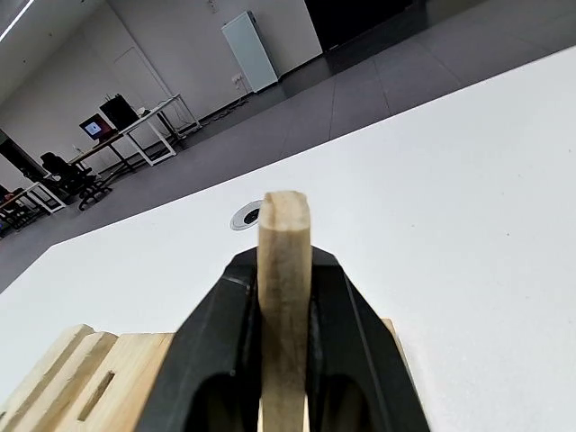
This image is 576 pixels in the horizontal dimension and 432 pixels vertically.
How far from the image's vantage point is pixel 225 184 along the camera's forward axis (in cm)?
48.6

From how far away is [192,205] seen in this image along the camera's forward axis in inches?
19.12

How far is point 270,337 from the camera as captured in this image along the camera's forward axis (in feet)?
0.221

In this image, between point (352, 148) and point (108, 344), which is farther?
point (352, 148)

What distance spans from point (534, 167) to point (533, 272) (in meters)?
0.102

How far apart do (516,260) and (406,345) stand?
3.32 inches

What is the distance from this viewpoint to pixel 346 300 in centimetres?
6.6

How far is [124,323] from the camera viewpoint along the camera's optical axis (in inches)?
12.12

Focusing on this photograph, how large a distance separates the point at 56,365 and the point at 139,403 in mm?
149

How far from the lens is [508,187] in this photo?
0.205 metres

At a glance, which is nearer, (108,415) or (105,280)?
(108,415)

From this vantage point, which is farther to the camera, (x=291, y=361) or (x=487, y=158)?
(x=487, y=158)

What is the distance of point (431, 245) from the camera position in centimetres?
19.8

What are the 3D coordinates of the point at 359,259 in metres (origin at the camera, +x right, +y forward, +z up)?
(0.059, 0.219, -0.022)

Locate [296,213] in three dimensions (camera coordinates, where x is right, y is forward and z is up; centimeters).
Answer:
(0.2, 6.7, 0.5)

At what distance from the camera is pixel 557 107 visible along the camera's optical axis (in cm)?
24.2

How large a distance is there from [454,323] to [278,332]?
5.18 inches

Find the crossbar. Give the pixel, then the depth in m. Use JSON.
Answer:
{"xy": [283, 297], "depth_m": 0.065}
